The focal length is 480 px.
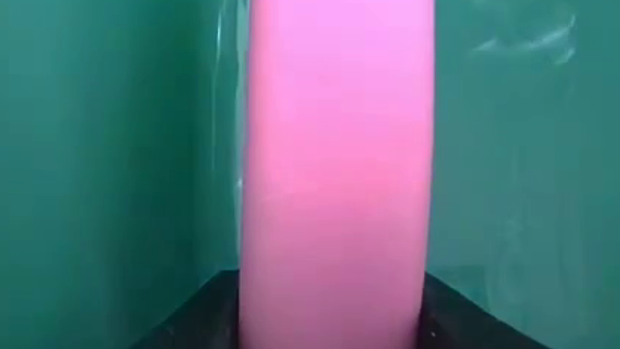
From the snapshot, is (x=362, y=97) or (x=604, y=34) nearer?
(x=362, y=97)

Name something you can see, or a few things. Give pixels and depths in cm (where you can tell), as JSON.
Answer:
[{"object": "pink tape roll", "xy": [337, 125], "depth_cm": 7.5}, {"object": "teal bin", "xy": [18, 155]}]

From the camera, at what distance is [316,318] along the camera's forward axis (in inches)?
2.91

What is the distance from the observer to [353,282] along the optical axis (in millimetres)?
75

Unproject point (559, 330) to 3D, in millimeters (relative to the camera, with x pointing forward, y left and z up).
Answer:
(149, -75, -47)

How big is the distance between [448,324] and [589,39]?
0.429ft

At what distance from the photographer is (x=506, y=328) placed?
0.076 metres

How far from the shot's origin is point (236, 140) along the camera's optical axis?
0.148 metres

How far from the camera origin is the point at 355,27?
0.255 ft

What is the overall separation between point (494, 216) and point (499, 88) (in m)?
0.042

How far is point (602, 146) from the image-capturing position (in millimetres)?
161

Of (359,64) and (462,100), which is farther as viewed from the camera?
(462,100)

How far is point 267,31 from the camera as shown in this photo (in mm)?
75

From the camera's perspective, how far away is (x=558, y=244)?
0.155 meters

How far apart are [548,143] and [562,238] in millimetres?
30

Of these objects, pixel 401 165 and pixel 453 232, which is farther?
pixel 453 232

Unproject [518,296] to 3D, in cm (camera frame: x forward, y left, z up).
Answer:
(15.3, -6.4, -3.8)

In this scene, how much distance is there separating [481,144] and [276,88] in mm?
106
